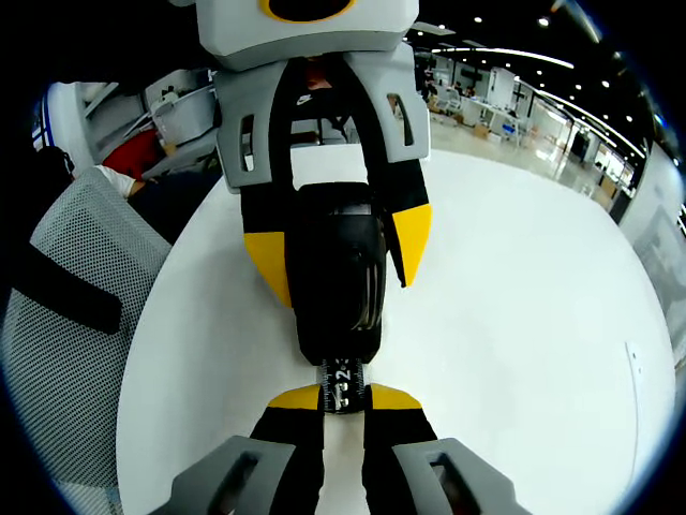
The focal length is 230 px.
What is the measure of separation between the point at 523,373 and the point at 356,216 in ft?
0.556

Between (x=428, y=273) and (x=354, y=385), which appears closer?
(x=354, y=385)

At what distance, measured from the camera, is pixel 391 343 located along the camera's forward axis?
0.145 m

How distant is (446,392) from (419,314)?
6.0 centimetres

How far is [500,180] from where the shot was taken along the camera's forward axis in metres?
0.312

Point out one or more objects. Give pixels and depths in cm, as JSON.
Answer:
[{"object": "case", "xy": [338, 284], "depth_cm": 9.3}]

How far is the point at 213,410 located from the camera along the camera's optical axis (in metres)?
0.111

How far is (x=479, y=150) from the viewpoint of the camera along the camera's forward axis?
7.892ft

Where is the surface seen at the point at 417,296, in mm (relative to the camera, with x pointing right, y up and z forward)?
(55, -18, 167)

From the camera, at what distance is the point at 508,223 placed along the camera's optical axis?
0.760 feet

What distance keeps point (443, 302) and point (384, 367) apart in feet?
0.230

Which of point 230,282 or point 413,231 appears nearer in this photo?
point 413,231

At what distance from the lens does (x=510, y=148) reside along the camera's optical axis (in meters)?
2.764

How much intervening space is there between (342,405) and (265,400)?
0.051 m

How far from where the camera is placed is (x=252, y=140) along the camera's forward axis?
8.8 centimetres

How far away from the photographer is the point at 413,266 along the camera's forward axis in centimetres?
11.8

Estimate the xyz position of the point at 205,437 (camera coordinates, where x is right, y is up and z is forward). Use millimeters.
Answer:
(-92, -107, 98)

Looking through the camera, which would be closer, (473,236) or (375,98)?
(375,98)
